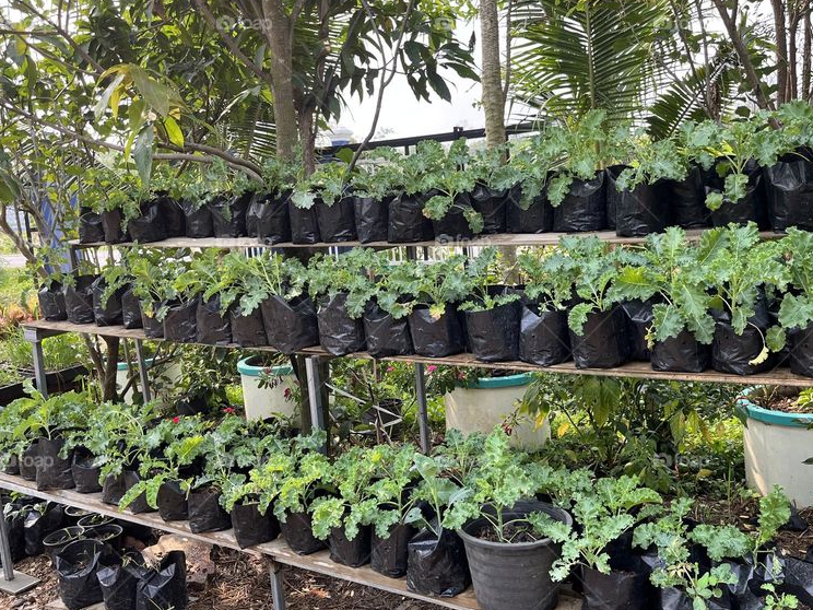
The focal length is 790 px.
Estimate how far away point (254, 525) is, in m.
2.684
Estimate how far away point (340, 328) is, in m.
2.629
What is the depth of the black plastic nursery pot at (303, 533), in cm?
258.6
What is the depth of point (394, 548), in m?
2.393
